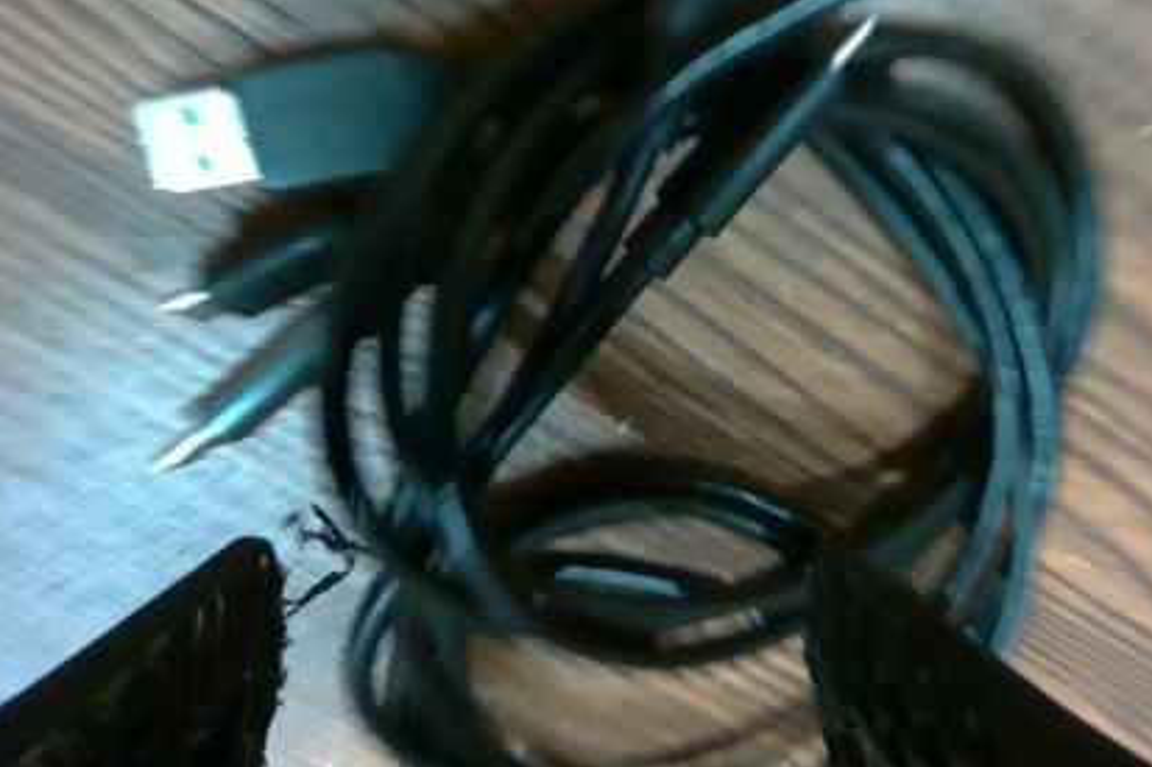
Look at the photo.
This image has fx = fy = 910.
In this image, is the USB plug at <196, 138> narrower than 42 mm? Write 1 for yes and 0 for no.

1

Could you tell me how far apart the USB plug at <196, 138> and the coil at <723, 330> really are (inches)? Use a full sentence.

The real-world distance between the USB plug at <196, 138> and the coil at <723, 330> is approximately 3.1 in.

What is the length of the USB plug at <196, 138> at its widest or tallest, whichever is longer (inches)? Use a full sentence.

From one end to the other, the USB plug at <196, 138> is roughly 1.7 in.

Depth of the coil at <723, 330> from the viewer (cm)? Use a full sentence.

The range from the camera to the coil at <723, 330> is 13.7 cm.

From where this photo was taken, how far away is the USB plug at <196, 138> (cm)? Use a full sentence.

Looking through the camera, the USB plug at <196, 138> is about 11.9 cm away.

